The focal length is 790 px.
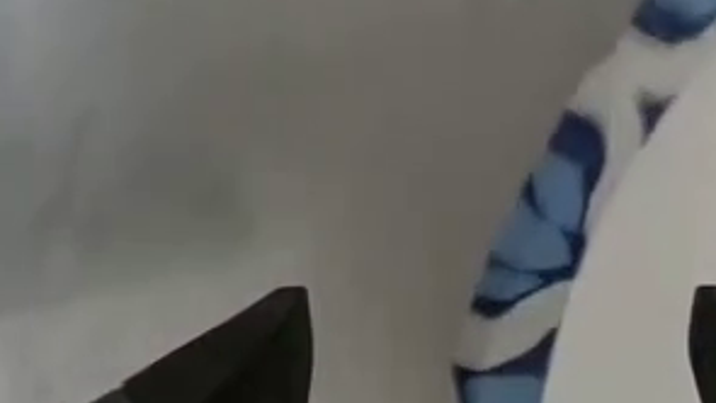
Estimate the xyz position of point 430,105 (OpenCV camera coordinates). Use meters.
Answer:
(0.014, -0.018, 0.149)

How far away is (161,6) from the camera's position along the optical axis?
0.126m

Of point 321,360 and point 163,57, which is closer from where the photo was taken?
point 163,57

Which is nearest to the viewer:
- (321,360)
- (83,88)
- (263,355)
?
(263,355)

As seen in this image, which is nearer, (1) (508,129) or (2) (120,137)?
(2) (120,137)

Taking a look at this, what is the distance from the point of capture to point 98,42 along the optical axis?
0.409 feet

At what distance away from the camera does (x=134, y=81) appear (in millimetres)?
128

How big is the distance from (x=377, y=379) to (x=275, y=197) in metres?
0.046

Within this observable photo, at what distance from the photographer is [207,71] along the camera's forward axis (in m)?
0.132

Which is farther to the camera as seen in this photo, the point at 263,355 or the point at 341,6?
the point at 341,6

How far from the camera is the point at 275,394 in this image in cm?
9.1

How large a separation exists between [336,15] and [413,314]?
6.2cm

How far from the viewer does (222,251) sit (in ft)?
0.466

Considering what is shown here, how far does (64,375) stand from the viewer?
5.45 inches

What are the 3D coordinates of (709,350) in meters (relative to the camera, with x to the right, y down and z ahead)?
(0.046, 0.019, 0.098)

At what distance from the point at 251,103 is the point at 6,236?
4.4 cm

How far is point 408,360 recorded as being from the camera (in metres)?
0.164

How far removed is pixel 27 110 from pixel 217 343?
57 mm

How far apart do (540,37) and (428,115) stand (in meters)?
0.028

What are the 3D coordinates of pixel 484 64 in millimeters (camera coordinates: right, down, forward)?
(25, -27, 151)

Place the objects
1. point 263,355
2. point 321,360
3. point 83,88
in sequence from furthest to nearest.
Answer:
point 321,360 → point 83,88 → point 263,355

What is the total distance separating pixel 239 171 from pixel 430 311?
0.051 meters

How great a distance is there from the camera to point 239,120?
0.136 m
